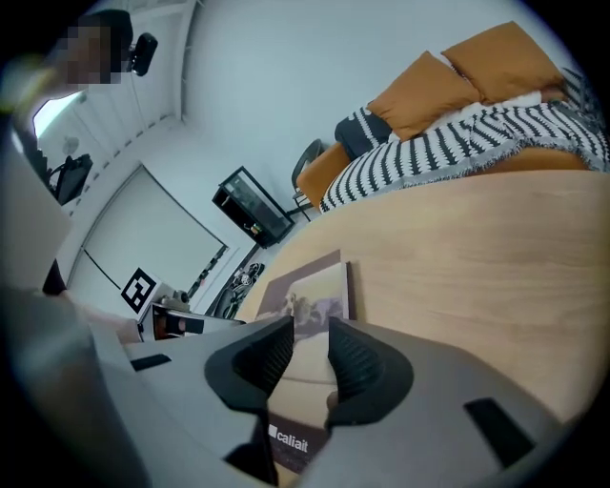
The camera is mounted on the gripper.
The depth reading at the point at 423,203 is 18 cm.
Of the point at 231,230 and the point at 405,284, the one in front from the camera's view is the point at 405,284.
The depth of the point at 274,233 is 197 cm.
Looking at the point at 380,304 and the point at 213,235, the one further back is the point at 213,235.
